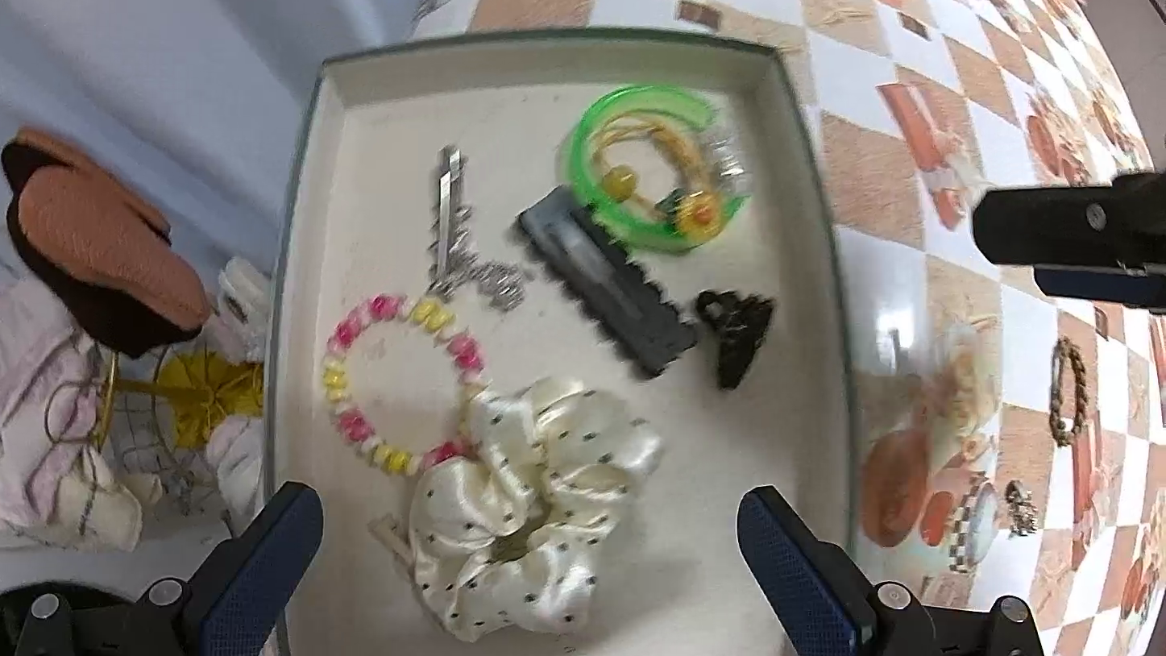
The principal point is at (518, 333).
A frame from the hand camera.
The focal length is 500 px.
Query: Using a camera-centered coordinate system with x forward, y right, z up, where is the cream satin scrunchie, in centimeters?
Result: (16.2, 0.3, -5.4)
